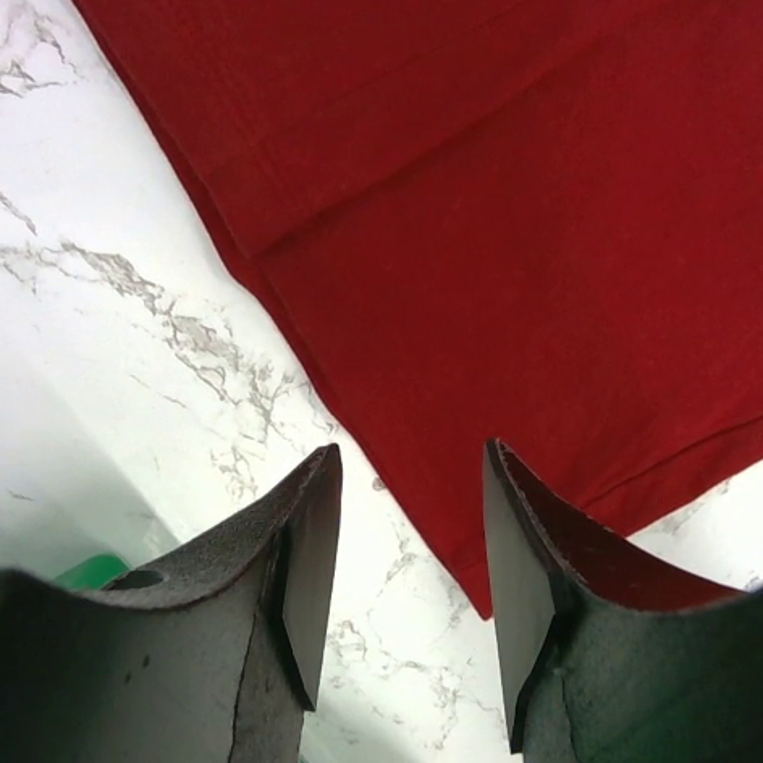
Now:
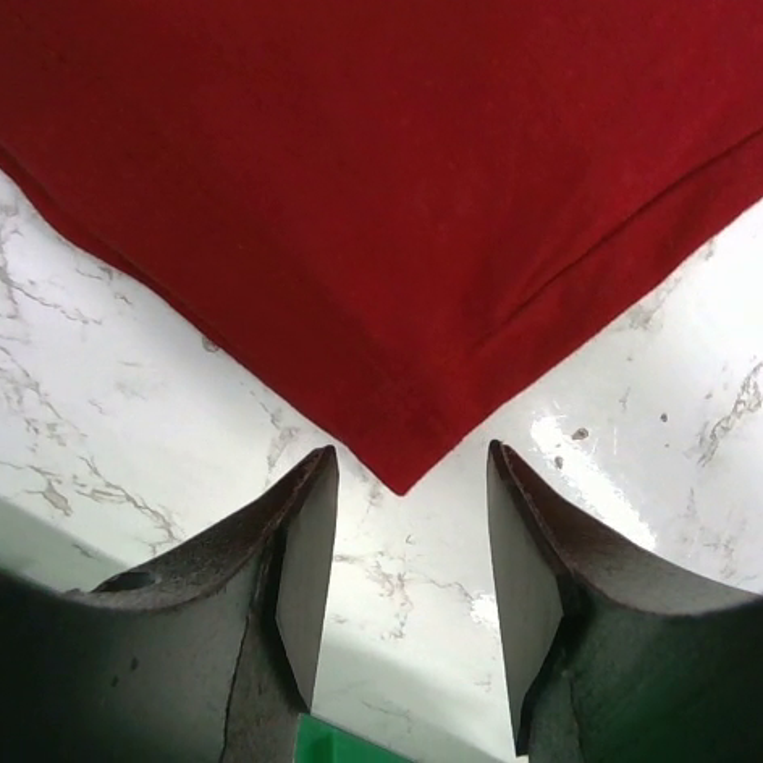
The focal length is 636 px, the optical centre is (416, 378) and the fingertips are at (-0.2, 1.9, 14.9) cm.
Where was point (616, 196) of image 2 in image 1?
[669, 439]
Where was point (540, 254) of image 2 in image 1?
[613, 467]
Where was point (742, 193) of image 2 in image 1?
[752, 453]
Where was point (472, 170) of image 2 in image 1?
[578, 407]
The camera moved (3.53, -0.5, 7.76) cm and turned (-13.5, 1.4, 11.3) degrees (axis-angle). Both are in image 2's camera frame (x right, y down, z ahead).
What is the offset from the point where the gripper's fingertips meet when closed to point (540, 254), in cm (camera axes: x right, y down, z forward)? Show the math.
Same point in image 1: (613, 467)
Lens distortion: small
With the camera's turn undone = (613, 467) rotated by (13.5, -1.4, -11.3) degrees = (595, 279)
Disparity in x = 595 - 540 = 55 px
Pixels from centre = 595 - 416 = 179 px
Depth = (focal length * move right - pixels from centre * move ahead) / disparity = (636 * 3.53 - 179 * 7.76) / 55 = (2245.08 - 1389.04) / 55 = 856.04 / 55 = 15.6 cm
Right of the camera = (x - centre x) * depth / focal length = (540 - 416) * 15.6 / 636 = 3.0 cm
Down from the camera = (y - centre y) * depth / focal length = (254 - 378) * 15.6 / 636 = -3.0 cm
From the fingertips = (right, down, depth) - fingertips = (3.0, -3.0, 15.6) - (-0.2, 1.9, 14.9) = (3.2, -4.9, 0.7) cm
Would closing now pinch that exact spot? no
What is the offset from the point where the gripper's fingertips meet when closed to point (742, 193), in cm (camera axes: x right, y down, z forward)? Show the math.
Same point in image 1: (752, 453)
Lens distortion: too large to triangulate
Estimated depth: about 15.8 cm
Right of the camera = (x - centre x) * depth / focal length = (742 - 416) * 15.8 / 636 = 8.1 cm
Down from the camera = (y - centre y) * depth / focal length = (193 - 378) * 15.8 / 636 = -4.6 cm
From the fingertips = (right, down, depth) - fingertips = (8.1, -4.6, 15.8) - (-0.2, 1.9, 14.9) = (8.3, -6.5, 0.9) cm
Would closing now pinch that exact spot? no
